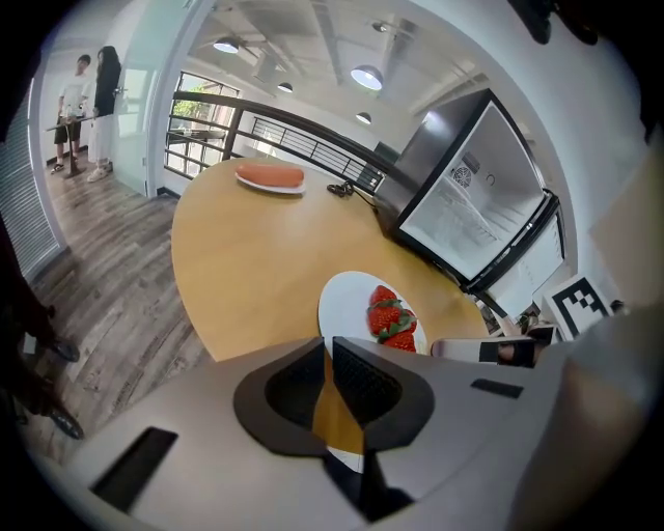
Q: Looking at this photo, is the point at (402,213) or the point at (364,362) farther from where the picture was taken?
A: Given the point at (402,213) and the point at (364,362), the farther one from the lens is the point at (402,213).
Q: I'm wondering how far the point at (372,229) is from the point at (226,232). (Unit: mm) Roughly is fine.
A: A string stretched from the point at (226,232) to the point at (372,229) would measure 352 millimeters.
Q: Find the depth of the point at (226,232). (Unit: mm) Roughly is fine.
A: The point at (226,232) has a depth from the camera of 161 millimeters.
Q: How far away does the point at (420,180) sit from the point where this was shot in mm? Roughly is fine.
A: From the lens, the point at (420,180) is about 326 millimeters away.
